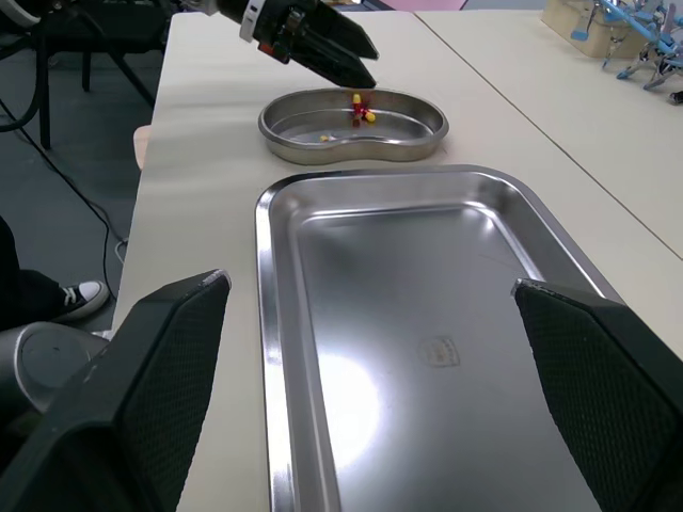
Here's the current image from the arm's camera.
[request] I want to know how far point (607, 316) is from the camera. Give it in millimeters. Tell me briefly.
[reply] Looking through the camera, point (607, 316) is about 72 millimeters away.
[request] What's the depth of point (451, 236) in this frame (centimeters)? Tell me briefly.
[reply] Point (451, 236) has a depth from the camera of 30.9 centimeters.
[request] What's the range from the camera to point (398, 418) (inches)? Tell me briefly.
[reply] The camera is separated from point (398, 418) by 8.3 inches.
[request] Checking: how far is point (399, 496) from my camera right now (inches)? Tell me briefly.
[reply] In this image, the depth of point (399, 496) is roughly 7.3 inches.
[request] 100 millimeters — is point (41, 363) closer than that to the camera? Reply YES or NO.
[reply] NO.
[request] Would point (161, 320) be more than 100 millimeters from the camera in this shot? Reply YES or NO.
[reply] NO.
